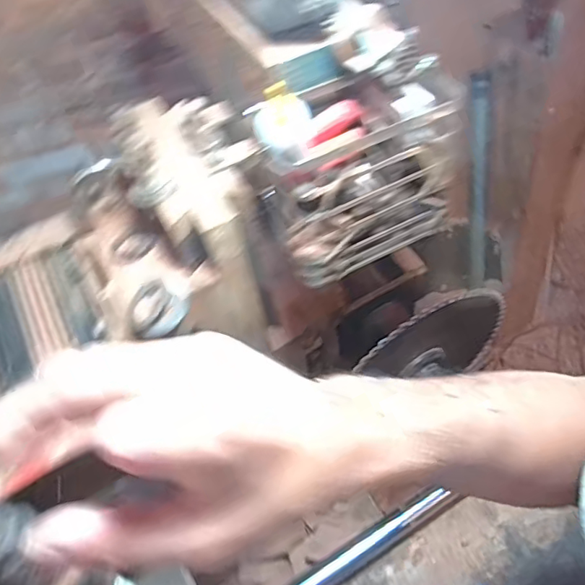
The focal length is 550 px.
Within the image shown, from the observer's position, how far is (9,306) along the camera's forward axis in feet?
2.019

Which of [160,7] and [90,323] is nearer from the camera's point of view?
[90,323]

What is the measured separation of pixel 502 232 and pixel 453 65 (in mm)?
475

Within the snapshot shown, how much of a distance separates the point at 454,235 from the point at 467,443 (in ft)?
4.194

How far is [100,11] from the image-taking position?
3.420ft

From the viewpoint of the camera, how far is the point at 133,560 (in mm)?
222

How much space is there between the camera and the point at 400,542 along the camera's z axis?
731 millimetres

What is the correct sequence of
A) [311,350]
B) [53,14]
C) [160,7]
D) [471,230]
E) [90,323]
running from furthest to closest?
1. [471,230]
2. [53,14]
3. [311,350]
4. [160,7]
5. [90,323]

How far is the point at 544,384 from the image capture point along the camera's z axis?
13.26 inches

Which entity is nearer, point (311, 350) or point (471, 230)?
point (311, 350)

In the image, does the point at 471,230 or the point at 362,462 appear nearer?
the point at 362,462

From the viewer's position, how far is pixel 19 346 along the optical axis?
0.581 m

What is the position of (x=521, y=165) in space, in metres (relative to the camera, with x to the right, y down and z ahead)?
(0.587, -0.326, 1.332)

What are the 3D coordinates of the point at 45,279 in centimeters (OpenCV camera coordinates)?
(-26.4, -1.8, 63.4)

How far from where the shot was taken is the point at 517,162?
4.370 feet

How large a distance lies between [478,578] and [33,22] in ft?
3.817

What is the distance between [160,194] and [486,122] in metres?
1.037

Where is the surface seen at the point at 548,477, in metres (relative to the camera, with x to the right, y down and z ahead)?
(0.151, 0.107, 0.316)

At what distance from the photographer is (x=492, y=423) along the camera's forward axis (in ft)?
1.002

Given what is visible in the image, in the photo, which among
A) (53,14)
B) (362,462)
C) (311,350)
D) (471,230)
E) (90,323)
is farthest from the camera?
(471,230)

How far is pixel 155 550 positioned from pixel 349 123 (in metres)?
0.329

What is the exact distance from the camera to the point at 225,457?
211 mm

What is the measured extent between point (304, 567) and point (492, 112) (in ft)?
3.516
